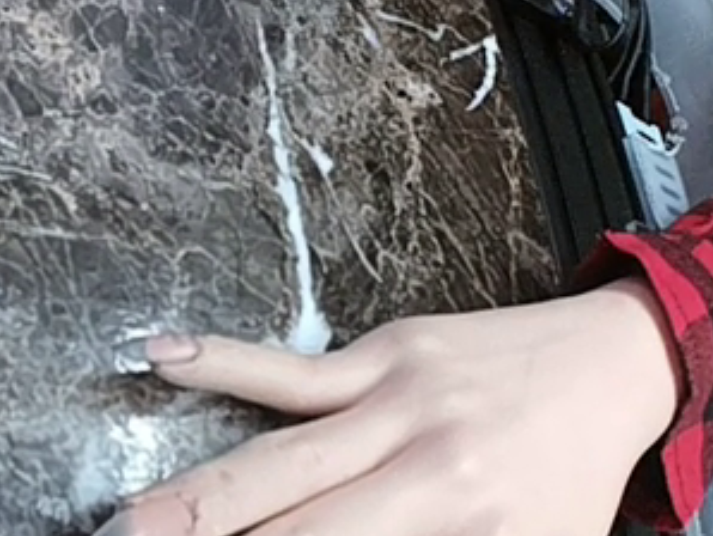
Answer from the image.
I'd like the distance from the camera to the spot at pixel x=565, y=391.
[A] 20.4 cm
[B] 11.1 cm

A

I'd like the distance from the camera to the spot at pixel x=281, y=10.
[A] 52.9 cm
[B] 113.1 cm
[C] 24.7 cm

C

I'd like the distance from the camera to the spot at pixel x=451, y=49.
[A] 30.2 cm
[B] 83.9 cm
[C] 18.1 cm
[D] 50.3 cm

A

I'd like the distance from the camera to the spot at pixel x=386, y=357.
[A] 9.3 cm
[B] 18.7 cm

B

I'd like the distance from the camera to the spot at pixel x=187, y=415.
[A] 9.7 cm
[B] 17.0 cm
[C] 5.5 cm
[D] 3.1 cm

B

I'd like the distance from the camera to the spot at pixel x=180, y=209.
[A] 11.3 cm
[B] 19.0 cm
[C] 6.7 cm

B

